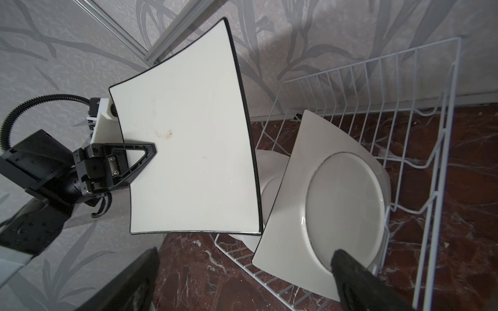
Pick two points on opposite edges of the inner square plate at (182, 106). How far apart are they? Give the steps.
Actual size ≈ 20.9 cm
Opposite edges: (172, 56), (198, 231)
Size in pixels = √((198 − 172)² + (231 − 56)²) = 177 px
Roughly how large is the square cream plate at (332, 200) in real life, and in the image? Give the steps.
Actual size ≈ 21.1 cm
Opposite edges: (306, 289), (357, 142)
Size in pixels = √((357 − 306)² + (289 − 142)²) = 156 px
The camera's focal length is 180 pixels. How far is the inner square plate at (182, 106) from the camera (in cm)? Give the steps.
Depth = focal length × actual size ÷ size in pixels = 180 × 20.9 ÷ 177 = 21.3 cm
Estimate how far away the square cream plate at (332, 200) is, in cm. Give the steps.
Depth = focal length × actual size ÷ size in pixels = 180 × 21.1 ÷ 156 = 24.3 cm
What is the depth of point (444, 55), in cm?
30.8
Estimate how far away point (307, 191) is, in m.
0.220
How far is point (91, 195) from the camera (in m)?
0.250
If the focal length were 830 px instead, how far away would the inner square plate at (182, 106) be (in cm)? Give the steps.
Depth = focal length × actual size ÷ size in pixels = 830 × 20.9 ÷ 177 = 98.0 cm
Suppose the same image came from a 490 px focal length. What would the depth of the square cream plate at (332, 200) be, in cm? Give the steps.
Depth = focal length × actual size ÷ size in pixels = 490 × 21.1 ÷ 156 = 66.3 cm
